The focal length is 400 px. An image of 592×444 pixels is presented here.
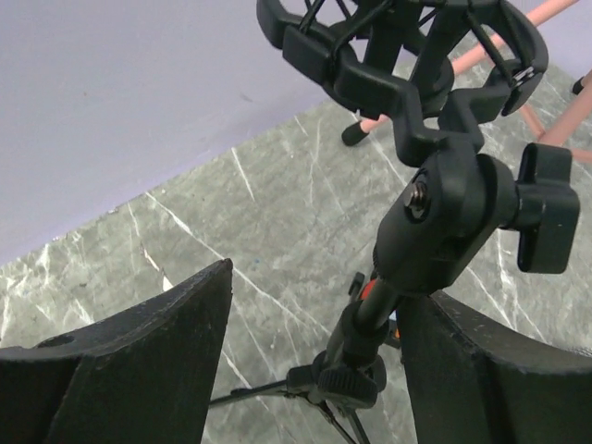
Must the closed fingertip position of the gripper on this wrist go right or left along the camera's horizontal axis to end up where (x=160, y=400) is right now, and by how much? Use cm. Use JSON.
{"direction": "left", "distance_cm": 3.6}

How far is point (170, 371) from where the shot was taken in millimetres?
95

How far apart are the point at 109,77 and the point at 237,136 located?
141mm

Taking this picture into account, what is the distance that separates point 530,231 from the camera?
8.8 cm

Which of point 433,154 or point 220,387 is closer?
point 433,154

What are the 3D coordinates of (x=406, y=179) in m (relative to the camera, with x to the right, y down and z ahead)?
(0.114, -0.043, 0.405)

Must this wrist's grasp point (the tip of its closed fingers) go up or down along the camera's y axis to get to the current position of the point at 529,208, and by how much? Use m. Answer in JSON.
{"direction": "up", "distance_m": 0.021}

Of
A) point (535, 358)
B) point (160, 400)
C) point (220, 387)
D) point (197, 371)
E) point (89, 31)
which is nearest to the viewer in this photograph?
point (535, 358)

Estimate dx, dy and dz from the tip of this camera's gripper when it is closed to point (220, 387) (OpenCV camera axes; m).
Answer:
(-0.059, 0.098, 0.135)

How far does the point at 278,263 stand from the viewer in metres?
0.340

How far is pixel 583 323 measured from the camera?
33.4 cm

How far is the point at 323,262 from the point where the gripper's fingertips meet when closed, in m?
0.197

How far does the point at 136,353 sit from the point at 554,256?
0.092m

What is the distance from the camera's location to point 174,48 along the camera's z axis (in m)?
0.297

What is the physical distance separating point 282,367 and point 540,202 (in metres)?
0.246

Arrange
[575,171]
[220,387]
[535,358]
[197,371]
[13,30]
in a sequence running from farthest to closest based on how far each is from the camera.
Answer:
[575,171], [220,387], [13,30], [197,371], [535,358]

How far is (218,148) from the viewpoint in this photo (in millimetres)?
395

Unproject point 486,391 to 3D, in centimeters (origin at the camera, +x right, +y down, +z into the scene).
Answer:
(3.1, 2.8, 6.2)

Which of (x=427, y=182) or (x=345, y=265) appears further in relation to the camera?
(x=345, y=265)

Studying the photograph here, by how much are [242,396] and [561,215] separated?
0.799ft

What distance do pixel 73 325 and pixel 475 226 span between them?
301mm

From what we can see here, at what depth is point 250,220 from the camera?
0.360 m

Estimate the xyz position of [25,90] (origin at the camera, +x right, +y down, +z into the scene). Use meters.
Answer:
(-0.161, -0.079, 0.250)

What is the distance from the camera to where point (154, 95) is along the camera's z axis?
1.029 ft

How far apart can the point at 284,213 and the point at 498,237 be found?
21.0 centimetres

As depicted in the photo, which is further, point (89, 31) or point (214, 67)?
point (214, 67)

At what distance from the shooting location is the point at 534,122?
389 millimetres
